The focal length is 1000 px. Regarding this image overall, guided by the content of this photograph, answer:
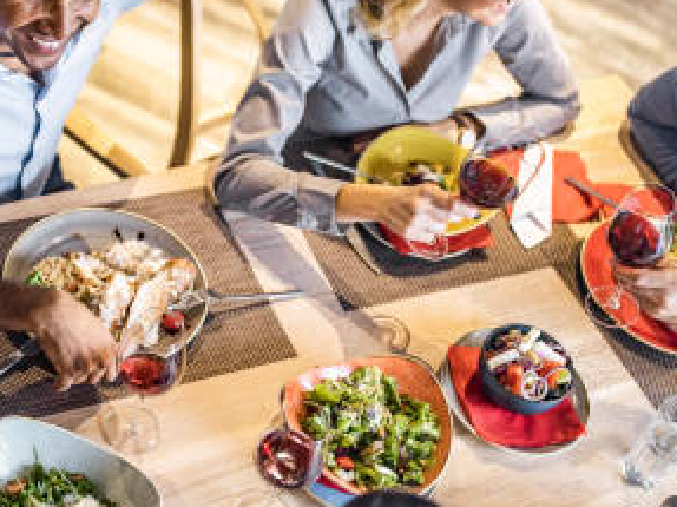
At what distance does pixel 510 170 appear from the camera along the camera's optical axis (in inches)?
82.9

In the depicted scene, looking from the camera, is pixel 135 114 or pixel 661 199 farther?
pixel 135 114

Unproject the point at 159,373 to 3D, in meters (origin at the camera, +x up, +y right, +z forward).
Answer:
(-0.19, -0.28, 1.54)

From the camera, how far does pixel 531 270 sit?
1.96m

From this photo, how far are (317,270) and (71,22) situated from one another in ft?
1.99

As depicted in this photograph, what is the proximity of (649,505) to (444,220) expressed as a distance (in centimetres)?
58

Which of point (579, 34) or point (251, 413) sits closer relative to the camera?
point (251, 413)

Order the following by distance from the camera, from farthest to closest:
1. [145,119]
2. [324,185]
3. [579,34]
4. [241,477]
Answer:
[579,34] > [145,119] > [324,185] > [241,477]

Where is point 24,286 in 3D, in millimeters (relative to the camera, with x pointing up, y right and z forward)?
(-50, -489, 1515)

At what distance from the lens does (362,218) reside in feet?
5.94

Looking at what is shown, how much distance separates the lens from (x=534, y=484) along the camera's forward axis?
1.66m

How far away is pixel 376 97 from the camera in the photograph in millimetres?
2137

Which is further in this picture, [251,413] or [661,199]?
[661,199]

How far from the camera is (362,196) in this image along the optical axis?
5.95ft

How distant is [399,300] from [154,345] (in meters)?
0.47

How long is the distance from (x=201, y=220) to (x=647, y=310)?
802mm

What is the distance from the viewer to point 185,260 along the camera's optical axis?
168 cm

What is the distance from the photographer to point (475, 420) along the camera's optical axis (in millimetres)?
1683

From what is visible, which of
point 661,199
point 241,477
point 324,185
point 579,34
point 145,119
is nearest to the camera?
point 241,477

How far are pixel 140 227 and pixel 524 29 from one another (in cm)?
100

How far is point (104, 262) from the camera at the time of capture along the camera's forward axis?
165 centimetres

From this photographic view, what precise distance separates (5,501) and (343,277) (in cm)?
74

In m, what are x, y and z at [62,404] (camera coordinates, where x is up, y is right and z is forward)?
(-0.24, -0.44, 1.53)
